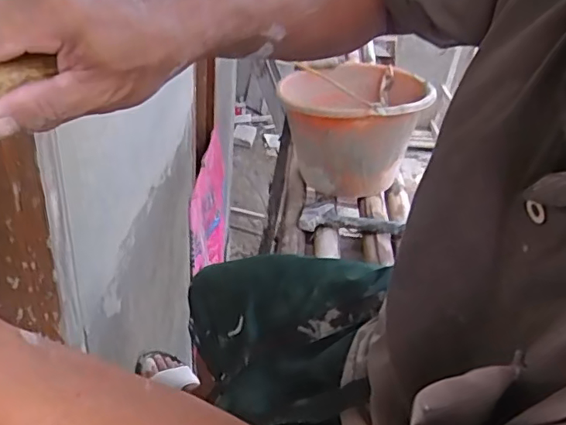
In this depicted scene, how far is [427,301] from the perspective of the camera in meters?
0.351

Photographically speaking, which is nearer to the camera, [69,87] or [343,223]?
[69,87]

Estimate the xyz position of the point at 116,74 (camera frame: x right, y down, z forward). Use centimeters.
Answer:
(-8.5, -7.0, 27.5)

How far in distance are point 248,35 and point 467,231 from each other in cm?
17.7

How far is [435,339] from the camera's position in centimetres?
34.0

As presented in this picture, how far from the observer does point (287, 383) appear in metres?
0.547

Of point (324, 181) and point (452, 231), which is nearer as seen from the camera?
point (452, 231)

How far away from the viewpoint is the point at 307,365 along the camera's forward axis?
1.801 feet

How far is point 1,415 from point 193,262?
144.6cm

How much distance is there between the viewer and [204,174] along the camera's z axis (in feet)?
5.851

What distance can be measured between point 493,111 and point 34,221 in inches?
19.76

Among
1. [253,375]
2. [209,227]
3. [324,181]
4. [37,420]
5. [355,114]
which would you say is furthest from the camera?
[209,227]

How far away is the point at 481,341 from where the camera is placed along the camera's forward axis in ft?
0.976

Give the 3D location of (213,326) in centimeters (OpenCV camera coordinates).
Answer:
(-8.9, 14.6, 69.1)

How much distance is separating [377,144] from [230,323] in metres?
0.440

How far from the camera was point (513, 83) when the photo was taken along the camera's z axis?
0.911ft

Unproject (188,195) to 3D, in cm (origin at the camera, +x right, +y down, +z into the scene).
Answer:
(-26.9, -4.8, 153.4)

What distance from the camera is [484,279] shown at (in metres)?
0.300

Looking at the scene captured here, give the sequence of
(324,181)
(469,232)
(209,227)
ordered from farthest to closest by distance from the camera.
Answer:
(209,227), (324,181), (469,232)

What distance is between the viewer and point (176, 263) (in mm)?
1530

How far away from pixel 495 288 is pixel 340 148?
681 millimetres

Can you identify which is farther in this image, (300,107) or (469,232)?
(300,107)

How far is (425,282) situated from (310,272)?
288 millimetres
